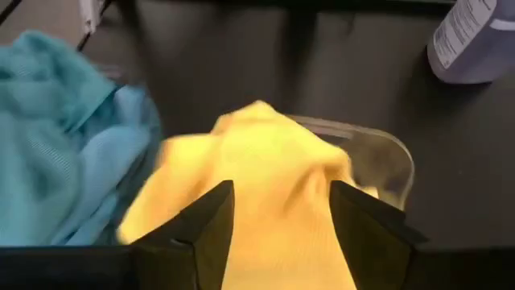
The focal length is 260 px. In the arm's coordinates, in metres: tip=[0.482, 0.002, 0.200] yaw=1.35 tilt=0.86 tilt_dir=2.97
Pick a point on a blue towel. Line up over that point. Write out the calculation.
Blue towel: at (81, 137)
Going straight down, the gripper lands at: (280, 225)
Offset right in the image ≈ -0.172 m
Offset up in the image ≈ 0.081 m
Image right, in the arm's axes = (cos(yaw), sin(yaw)) = (cos(1.35), sin(1.35)) = (0.219, 0.976)
Image up, in the arm's axes = (-sin(yaw), cos(yaw)) = (-0.976, 0.219)
Move = offset right × image right + offset up × image up = -0.172 × (0.219, 0.976) + 0.081 × (-0.976, 0.219) = (-0.117, -0.150) m
Target = tip + move = (0.482, 0.002) + (-0.117, -0.150) = (0.365, -0.148) m
Distance to move = √((-0.117)² + (-0.150)²) = 0.190 m
Lined up before the move (within 0.02 m)? 0.190 ≥ 0.02, so no
